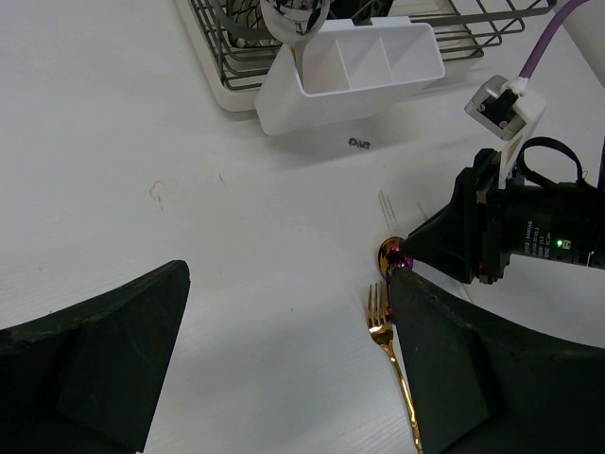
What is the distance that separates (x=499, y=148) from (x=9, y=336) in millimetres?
585

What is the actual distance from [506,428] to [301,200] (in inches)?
13.38

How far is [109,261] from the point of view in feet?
1.049

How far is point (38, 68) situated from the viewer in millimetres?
354

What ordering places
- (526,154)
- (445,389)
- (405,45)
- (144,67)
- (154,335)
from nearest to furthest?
(445,389) < (154,335) < (405,45) < (144,67) < (526,154)

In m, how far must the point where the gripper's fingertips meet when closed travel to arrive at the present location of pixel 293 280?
0.220

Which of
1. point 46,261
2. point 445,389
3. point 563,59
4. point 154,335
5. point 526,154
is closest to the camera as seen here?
point 445,389

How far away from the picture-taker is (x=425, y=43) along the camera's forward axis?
33.5 cm

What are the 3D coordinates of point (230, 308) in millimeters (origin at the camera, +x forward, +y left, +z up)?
(339, 66, -72)

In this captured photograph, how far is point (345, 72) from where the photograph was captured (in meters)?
0.302

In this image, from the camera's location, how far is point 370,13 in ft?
1.349

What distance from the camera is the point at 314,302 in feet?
1.202

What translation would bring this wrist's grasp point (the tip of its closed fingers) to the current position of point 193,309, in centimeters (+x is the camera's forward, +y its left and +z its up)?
(17.9, 9.1, -5.4)

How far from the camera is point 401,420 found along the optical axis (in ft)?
1.168

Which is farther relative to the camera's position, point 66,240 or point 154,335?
point 66,240

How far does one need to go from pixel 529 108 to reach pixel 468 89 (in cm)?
33.2

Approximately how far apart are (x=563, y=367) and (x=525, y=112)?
0.255m

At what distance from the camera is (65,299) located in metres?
0.300

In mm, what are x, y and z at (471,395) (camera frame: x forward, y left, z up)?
(77, -36, -35)

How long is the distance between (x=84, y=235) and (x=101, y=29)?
0.229 m

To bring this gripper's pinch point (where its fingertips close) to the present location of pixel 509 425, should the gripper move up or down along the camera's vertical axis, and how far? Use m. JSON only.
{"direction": "down", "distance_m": 0.018}

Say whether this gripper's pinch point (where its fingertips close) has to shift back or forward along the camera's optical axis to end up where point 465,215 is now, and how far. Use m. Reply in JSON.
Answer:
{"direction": "forward", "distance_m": 0.150}

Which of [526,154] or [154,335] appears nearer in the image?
[154,335]

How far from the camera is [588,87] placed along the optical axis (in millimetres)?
655

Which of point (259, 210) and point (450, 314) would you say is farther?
point (259, 210)

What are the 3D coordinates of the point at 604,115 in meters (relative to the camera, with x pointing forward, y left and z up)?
(0.642, -0.528, 0.200)

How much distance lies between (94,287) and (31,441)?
271 millimetres
